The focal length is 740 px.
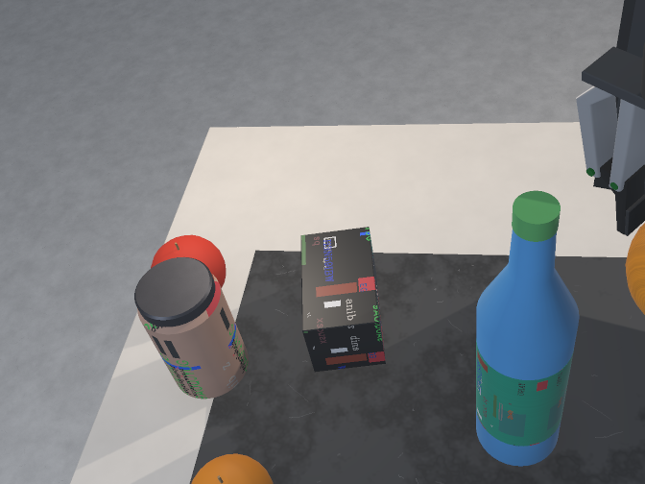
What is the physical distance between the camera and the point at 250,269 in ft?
2.888

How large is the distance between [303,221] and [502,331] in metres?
0.425

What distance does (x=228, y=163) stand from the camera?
101.5 cm

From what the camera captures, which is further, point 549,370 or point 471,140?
point 471,140

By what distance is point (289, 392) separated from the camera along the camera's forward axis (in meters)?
0.759

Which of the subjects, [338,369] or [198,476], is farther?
[338,369]

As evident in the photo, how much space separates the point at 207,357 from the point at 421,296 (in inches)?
9.77

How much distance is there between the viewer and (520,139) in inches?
37.73

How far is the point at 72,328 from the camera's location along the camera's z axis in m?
2.024

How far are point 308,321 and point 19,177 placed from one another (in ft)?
6.785

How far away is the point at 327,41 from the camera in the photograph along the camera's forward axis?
276.9cm

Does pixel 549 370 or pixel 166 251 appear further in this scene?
pixel 166 251

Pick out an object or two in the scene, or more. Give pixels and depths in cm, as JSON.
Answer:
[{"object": "bottle", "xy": [525, 340], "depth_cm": 52.8}, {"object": "jar", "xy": [192, 326], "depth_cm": 67.7}, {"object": "box", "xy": [341, 300], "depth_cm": 73.3}]

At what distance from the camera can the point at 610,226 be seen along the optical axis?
0.839m

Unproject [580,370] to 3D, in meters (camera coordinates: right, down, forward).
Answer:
(0.255, 0.127, 0.724)

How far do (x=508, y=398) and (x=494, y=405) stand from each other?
0.025 metres

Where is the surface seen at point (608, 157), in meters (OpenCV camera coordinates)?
(0.145, -0.043, 0.371)

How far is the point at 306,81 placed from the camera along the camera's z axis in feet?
8.604
